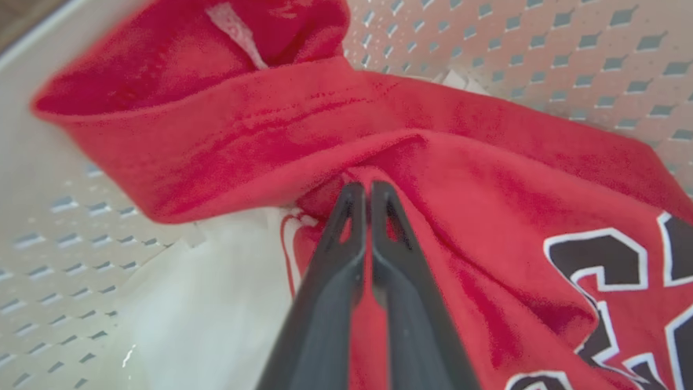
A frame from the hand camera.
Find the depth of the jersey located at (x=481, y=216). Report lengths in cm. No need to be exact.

12 cm from the camera.

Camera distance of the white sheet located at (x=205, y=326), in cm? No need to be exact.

Around 18 cm.

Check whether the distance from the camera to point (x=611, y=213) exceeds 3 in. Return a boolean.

True

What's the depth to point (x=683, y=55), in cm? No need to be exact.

About 10 cm from the camera.

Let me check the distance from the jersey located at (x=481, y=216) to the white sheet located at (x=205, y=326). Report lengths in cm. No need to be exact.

Roughly 13 cm.

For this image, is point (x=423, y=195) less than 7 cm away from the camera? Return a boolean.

False

